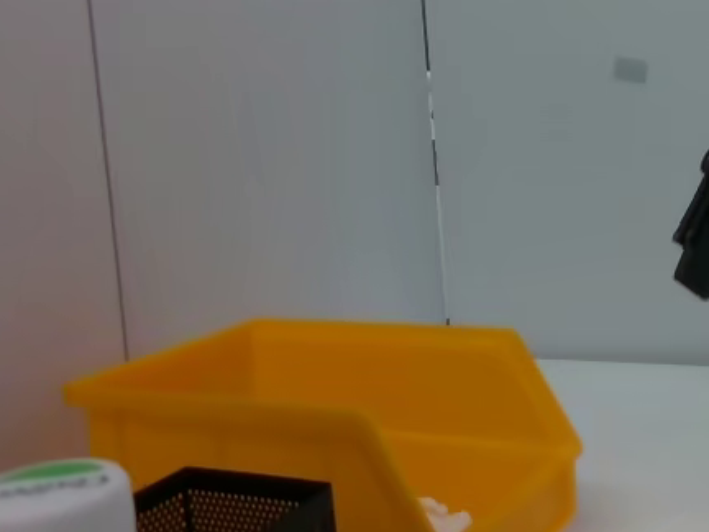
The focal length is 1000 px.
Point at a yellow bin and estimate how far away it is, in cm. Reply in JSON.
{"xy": [394, 412], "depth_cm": 55.5}
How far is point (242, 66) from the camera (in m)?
0.693
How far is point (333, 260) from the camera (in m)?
0.784
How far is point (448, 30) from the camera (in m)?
0.909
